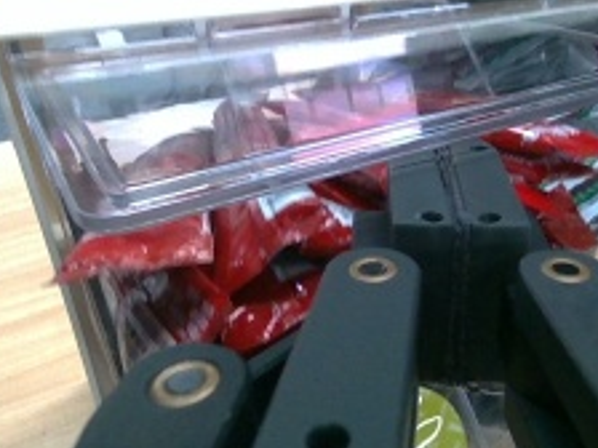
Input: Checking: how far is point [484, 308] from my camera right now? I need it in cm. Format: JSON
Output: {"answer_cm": 8.8}
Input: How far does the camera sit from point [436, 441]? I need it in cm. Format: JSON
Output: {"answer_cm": 24.4}
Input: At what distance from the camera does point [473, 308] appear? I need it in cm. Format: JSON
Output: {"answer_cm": 8.9}
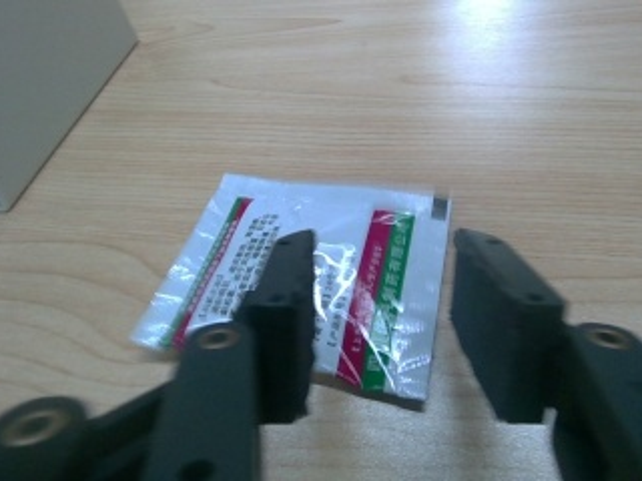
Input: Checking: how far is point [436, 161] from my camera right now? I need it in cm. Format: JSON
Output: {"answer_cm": 16.2}
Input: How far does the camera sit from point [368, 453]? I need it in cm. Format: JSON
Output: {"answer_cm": 11.0}
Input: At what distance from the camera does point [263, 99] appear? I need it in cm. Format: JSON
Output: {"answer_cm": 20.1}
